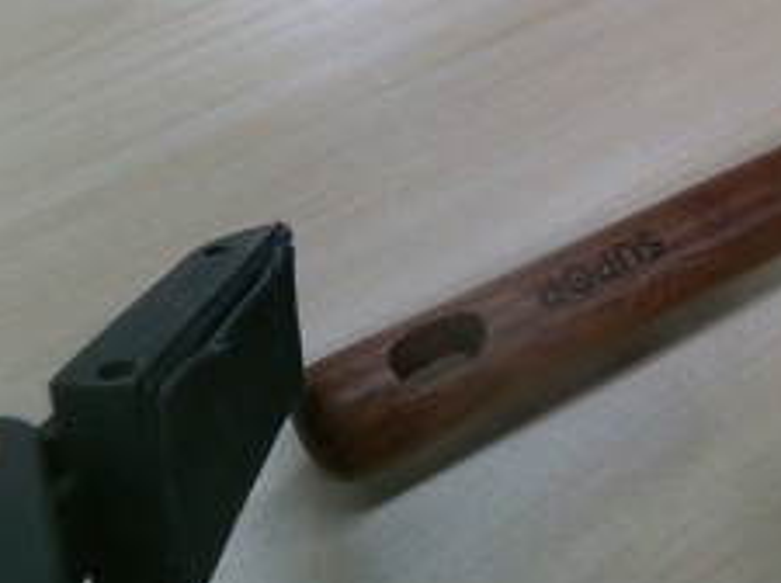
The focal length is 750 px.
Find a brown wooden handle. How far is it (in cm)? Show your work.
Location: (397, 390)
Edge pixels: (610, 227), (655, 317)
Apparent span = √((655 − 610)² + (317 − 227)²) = 101 px
Physical span ≈ 1.6 cm
Depth = focal length × physical span ÷ apparent span = 750 × 1.6 ÷ 101 = 11.9 cm
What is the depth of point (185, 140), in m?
0.144
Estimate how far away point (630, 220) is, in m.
0.124
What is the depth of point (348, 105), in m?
0.151
